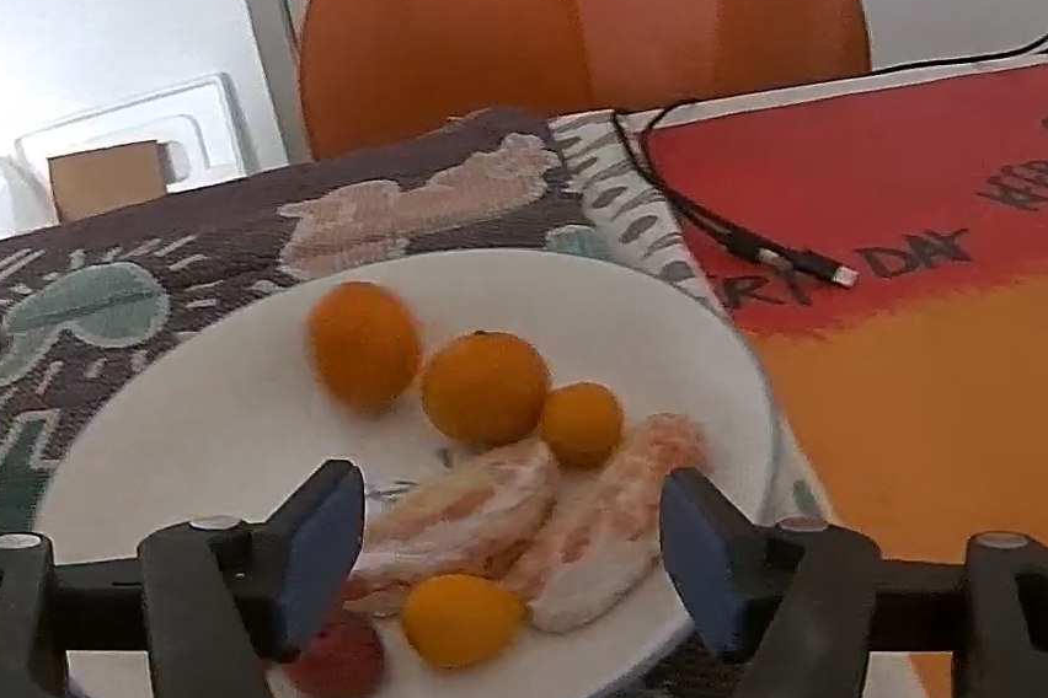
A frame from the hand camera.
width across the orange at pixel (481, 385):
3.7 cm
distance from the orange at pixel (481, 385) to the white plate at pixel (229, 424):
8.9 cm
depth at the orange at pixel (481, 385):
26.6 cm
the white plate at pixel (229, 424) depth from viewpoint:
29.1 cm
